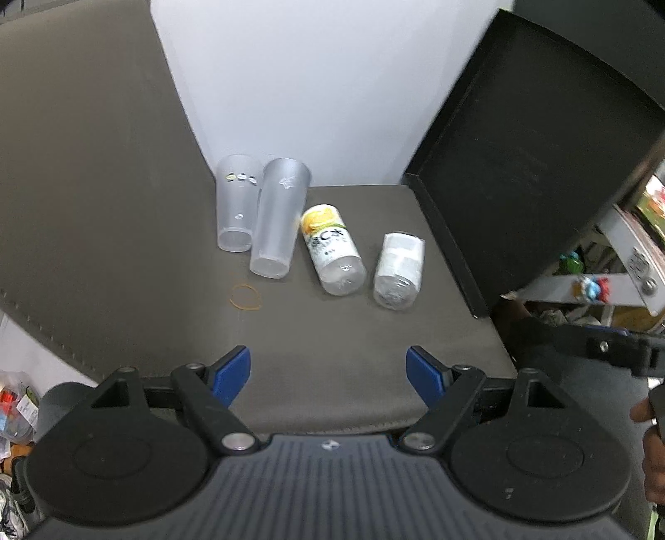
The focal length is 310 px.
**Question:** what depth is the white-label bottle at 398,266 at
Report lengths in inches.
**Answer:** 15.8 inches

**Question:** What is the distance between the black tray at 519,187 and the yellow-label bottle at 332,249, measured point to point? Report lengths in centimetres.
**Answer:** 29.5 centimetres

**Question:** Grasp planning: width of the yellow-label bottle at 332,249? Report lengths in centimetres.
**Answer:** 6.1 centimetres

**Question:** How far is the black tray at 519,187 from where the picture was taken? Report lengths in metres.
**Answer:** 0.386 metres

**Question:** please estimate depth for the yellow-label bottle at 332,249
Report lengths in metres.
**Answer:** 0.409 metres

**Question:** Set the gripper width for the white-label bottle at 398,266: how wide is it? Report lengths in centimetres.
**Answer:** 6.3 centimetres

